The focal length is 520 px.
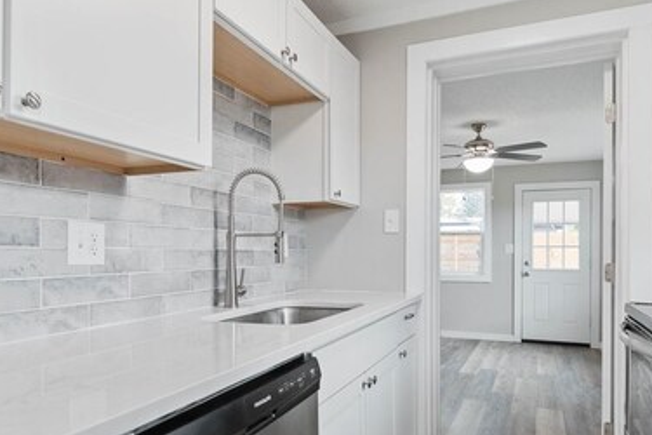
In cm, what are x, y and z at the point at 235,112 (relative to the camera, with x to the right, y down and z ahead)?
(-39, -44, 223)

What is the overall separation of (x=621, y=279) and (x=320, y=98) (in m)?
1.54

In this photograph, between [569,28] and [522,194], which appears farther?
[522,194]

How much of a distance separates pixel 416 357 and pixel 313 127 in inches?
47.3

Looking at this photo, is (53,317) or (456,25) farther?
(456,25)

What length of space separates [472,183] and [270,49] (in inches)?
202

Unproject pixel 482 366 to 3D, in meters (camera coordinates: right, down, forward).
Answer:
(1.47, 1.41, 4.92)

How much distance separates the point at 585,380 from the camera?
4.46m

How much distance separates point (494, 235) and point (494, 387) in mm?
2749

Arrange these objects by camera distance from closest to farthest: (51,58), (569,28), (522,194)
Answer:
(51,58) → (569,28) → (522,194)

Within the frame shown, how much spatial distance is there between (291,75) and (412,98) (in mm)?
832

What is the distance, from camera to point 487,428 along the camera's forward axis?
3176mm

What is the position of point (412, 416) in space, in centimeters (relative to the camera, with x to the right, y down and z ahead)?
(41, 94, 243)

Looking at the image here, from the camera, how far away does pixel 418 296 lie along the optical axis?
8.28 ft

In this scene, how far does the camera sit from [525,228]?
21.1 ft

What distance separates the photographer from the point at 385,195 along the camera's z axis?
8.89 ft

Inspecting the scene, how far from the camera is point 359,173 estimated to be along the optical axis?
2.76 metres

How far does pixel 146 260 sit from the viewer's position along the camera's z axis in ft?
5.40

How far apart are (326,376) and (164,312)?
64 cm

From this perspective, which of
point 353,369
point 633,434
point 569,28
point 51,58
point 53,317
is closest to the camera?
point 51,58

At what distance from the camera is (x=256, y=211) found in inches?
90.4

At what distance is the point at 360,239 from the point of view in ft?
8.95

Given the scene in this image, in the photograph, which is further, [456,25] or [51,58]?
[456,25]
